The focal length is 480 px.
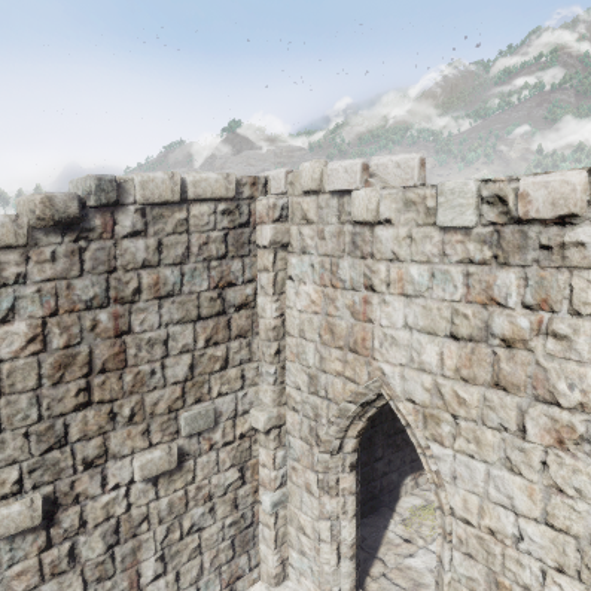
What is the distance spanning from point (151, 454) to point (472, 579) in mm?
4337

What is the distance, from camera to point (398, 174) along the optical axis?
19.7 feet

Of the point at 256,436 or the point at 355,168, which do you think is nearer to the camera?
the point at 355,168

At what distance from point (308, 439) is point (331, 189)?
374 cm

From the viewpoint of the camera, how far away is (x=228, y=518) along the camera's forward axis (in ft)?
25.1

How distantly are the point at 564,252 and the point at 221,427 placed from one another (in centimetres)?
528

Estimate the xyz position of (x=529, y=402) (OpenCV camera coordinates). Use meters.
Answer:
(2.24, 1.03, 4.55)

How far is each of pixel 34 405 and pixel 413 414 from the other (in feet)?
14.7

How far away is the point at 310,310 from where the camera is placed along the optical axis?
6892 millimetres

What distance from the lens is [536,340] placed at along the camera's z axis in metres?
4.46

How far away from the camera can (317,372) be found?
22.7 ft

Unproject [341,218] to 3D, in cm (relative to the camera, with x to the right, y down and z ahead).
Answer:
(60, -100, 623)

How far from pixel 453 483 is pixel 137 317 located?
14.4 feet

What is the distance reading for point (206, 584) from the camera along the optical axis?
751cm

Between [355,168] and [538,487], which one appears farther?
[355,168]

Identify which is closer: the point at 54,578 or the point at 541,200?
the point at 541,200

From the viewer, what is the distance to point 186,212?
6.51m

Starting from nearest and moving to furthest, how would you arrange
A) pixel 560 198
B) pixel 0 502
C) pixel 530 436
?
pixel 560 198 → pixel 530 436 → pixel 0 502

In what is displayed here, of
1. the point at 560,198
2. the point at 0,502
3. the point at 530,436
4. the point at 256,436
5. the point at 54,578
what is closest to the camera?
the point at 560,198

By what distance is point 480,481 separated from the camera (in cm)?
513

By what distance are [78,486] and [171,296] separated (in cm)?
270

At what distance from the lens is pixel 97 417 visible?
20.0 feet

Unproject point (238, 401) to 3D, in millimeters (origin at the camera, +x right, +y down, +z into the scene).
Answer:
(-887, 1664, 7442)
